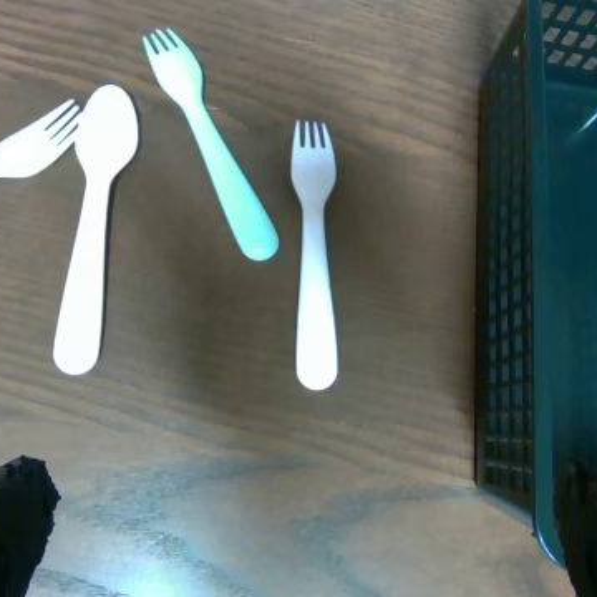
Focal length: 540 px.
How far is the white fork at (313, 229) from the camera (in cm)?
32.0
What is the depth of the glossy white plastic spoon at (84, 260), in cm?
30.9
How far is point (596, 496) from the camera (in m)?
0.083
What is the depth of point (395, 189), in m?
0.321
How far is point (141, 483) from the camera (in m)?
0.267
